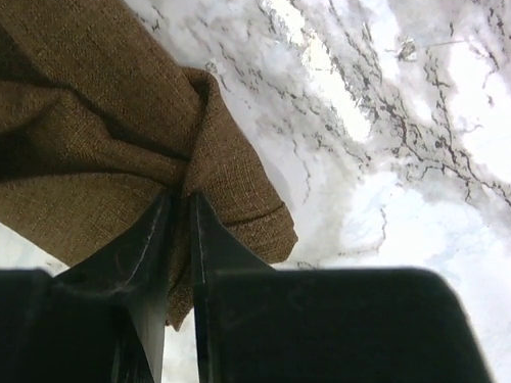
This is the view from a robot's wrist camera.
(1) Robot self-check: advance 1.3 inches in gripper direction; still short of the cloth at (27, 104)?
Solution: no
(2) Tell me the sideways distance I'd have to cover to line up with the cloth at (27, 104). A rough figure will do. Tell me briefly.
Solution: It's 2 inches left.
